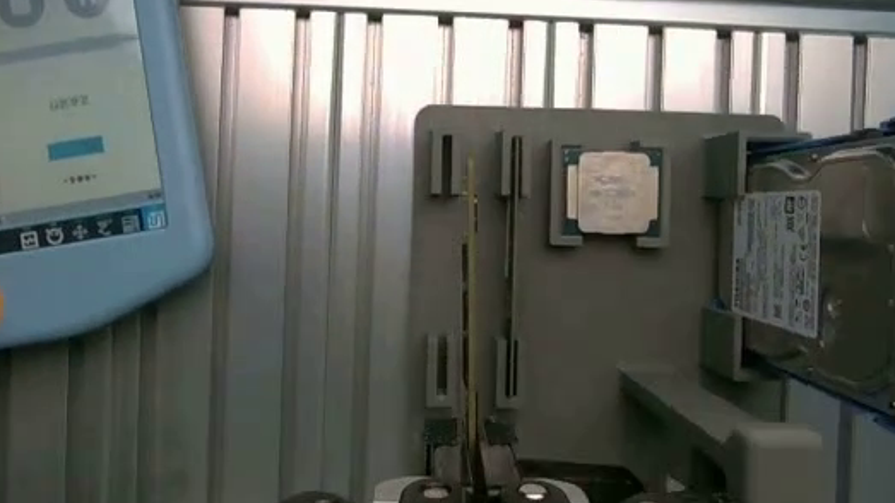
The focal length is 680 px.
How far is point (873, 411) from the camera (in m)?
0.248
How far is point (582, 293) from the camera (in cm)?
37.1
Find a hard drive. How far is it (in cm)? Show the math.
Position in the image: (853, 254)
Endpoints: (852, 134), (852, 401)
Span in the image = 401 - 134 = 267 px
Real span ≈ 10.5 cm
Depth = focal length · real span / span in the image = 680 · 10.5 / 267 = 26.7 cm
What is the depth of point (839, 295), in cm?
26.3
